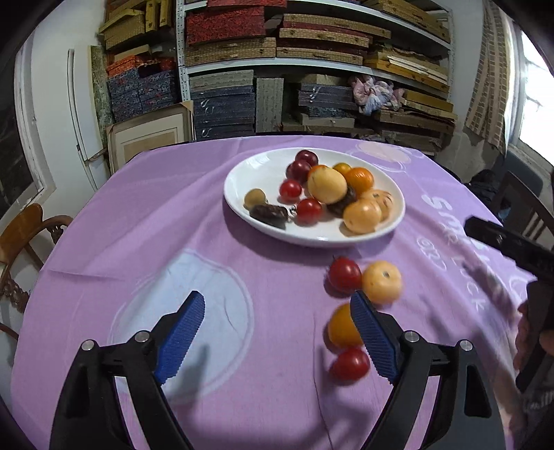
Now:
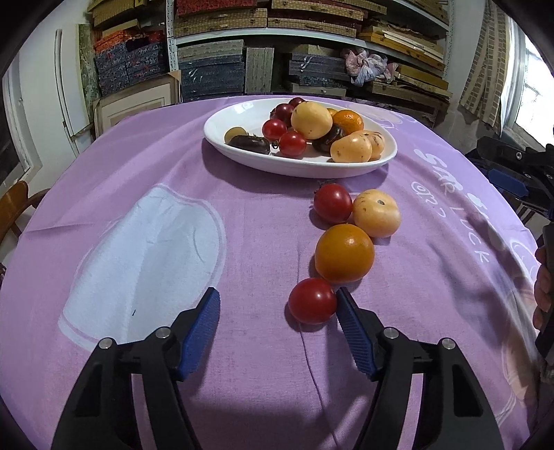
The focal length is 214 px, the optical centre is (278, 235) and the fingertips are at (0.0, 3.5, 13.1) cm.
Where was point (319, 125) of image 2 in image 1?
[333, 192]
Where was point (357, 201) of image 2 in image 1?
[365, 274]
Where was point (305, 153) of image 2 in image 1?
[320, 218]
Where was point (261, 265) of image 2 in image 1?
[283, 333]
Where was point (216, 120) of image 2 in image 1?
[234, 180]
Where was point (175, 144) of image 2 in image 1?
[196, 200]
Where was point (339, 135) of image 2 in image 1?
[351, 197]
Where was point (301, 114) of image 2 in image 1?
[317, 182]
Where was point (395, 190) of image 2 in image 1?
[401, 250]
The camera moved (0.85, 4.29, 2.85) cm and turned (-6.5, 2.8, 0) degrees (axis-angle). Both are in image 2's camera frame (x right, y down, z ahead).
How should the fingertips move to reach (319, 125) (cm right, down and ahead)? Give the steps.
Match in image 1: (333, 192)
Lens distortion: too large to triangulate
Estimated depth: about 20.8 cm
Right of the camera: about 4.5 cm
Down from the camera: about -12.1 cm
Offset = (right, down, depth) - fingertips = (4.5, -12.1, 20.8) - (0.0, 3.5, 13.1) = (4.5, -15.6, 7.7) cm
Between the fingers? no
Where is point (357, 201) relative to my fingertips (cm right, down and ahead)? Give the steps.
Match in image 1: (365, 274)
Lens distortion: too large to triangulate
Estimated depth: about 16.3 cm
Right of the camera: about 6.4 cm
Down from the camera: about -2.8 cm
Offset = (right, down, depth) - fingertips = (6.4, -2.8, 16.3) - (0.0, 3.5, 13.1) = (6.4, -6.3, 3.2) cm
Between the fingers? no
